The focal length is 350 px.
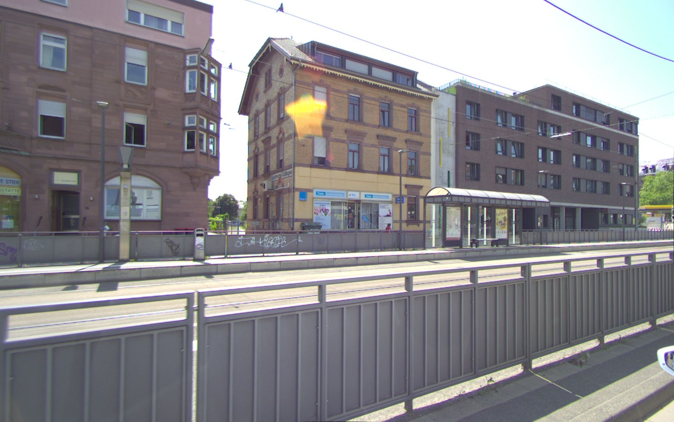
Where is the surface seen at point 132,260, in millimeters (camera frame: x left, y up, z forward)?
(5570, -1207, 9291)

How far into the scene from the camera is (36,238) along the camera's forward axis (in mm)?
10037

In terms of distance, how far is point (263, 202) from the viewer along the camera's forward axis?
30447 millimetres

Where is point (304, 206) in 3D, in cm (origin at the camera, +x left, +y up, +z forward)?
(253, 50, 2507)

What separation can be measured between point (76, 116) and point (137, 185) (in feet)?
14.4

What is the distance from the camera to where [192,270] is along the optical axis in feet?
31.7

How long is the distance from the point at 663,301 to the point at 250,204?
3169 cm

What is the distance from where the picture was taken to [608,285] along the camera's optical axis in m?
4.03

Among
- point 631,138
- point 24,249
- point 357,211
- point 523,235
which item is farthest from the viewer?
point 631,138

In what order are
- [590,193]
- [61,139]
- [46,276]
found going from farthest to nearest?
[590,193] > [61,139] > [46,276]

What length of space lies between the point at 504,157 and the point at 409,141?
13.3 meters

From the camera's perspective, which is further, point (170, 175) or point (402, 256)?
point (170, 175)

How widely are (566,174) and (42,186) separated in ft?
166

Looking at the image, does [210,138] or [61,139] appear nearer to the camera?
[61,139]

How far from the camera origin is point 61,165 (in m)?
18.1

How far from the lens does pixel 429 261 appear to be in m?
12.5

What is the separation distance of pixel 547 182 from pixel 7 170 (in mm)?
47843

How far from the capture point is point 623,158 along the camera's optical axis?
51.3 meters

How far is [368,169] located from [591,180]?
122 ft

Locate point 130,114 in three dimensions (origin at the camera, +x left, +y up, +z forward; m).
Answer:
(11.92, 5.38, 19.67)

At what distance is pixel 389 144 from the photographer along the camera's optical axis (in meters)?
29.1

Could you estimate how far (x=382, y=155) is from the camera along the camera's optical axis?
2910cm
